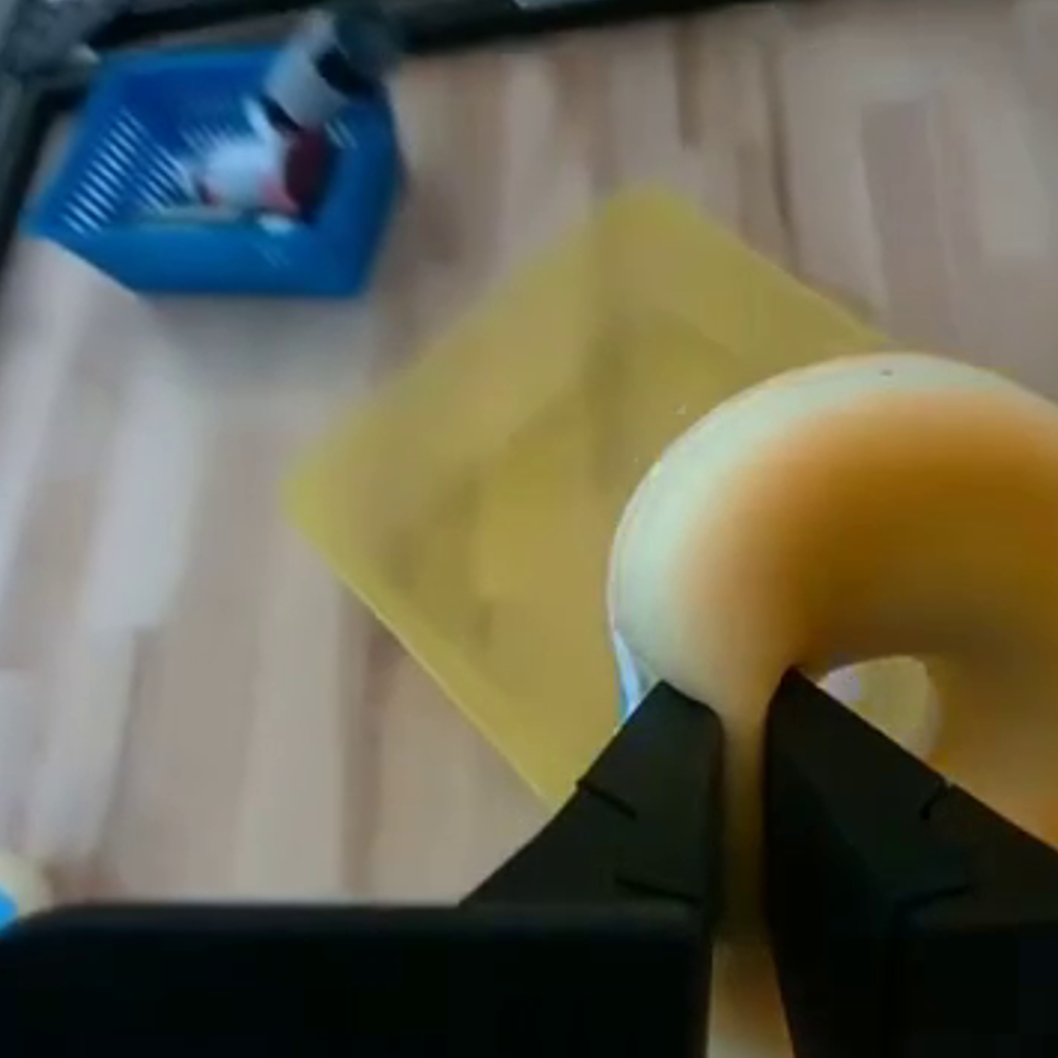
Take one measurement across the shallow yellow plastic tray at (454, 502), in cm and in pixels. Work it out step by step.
Physical size: about 20.1 cm
Edges: (416, 656), (711, 226)
Size in pixels = sqrt((711 - 416)^2 + (656 - 226)^2) = 521 px
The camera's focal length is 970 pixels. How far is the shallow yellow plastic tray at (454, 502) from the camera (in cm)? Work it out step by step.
Depth = focal length * physical size / size in pixels = 970 * 20.1 / 521 = 37.4 cm
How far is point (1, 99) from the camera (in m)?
0.538
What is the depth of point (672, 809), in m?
0.070
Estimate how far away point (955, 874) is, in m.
0.061
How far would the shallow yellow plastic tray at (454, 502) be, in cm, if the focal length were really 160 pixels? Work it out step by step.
Depth = focal length * physical size / size in pixels = 160 * 20.1 / 521 = 6.2 cm
